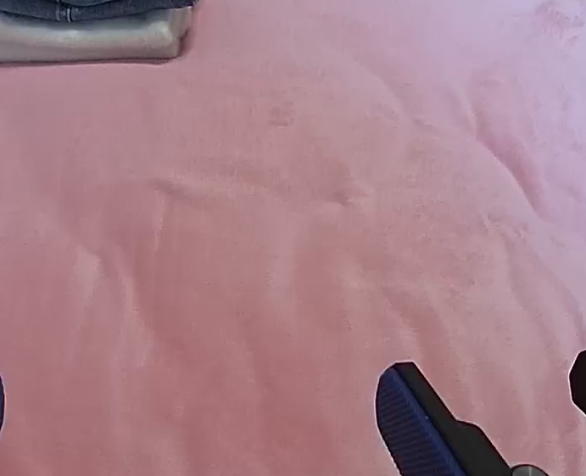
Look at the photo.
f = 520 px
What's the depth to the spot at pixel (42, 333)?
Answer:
~29.5 cm
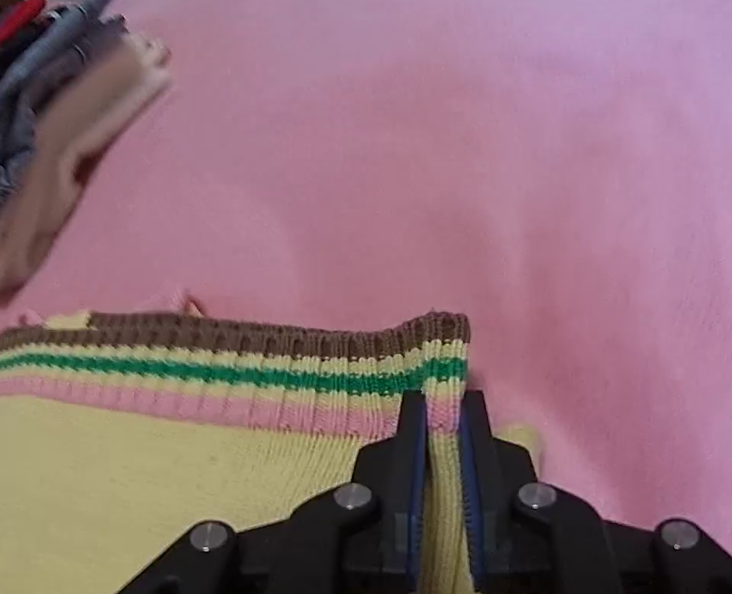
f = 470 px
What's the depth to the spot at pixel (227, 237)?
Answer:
~20.5 cm
